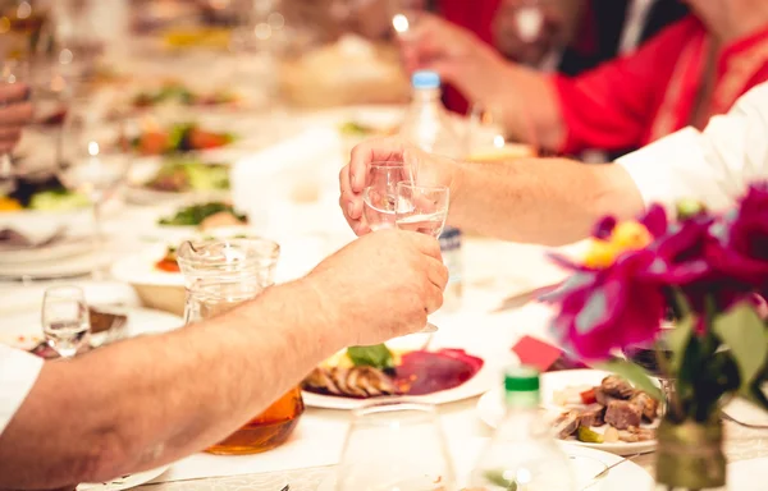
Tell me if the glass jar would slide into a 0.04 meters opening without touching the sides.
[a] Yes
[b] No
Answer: [b] No
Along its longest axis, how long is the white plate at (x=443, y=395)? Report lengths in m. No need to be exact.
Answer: 0.2 meters
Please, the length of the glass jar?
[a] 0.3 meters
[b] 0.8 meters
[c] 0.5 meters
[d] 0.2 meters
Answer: [d] 0.2 meters
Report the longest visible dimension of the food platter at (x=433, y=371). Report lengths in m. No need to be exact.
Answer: 0.2 meters
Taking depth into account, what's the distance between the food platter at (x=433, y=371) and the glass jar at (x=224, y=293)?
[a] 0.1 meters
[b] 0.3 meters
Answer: [b] 0.3 meters
